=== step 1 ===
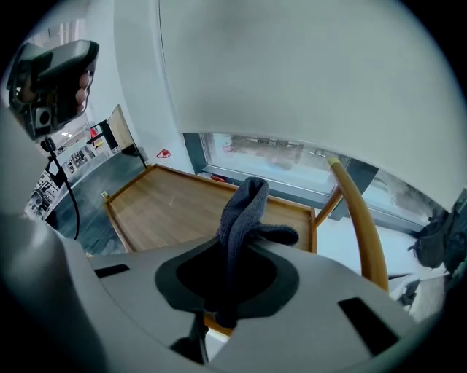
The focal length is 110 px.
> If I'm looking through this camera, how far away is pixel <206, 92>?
34.2 centimeters.
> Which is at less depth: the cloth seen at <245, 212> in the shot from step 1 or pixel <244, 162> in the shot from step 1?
The cloth seen at <245, 212> in the shot from step 1.
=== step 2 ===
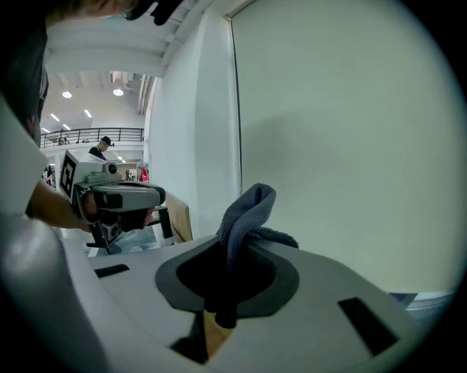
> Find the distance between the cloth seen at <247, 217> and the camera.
9.4 centimeters.
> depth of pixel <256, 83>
40.1 centimeters.
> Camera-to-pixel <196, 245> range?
7.8 centimeters.
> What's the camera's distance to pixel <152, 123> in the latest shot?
153.6 centimeters.
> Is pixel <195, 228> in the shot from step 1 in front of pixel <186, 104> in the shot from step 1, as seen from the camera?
Yep.
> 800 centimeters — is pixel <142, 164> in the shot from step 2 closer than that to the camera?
Yep.
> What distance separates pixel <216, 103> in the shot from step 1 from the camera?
35.8 centimeters.
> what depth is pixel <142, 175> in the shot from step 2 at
401.1 centimeters.
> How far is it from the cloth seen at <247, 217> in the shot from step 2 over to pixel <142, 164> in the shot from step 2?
603.1 centimeters.
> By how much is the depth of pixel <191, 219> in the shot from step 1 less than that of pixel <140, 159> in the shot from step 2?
479.1 centimeters.
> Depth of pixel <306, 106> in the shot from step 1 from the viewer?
23.8 centimeters.
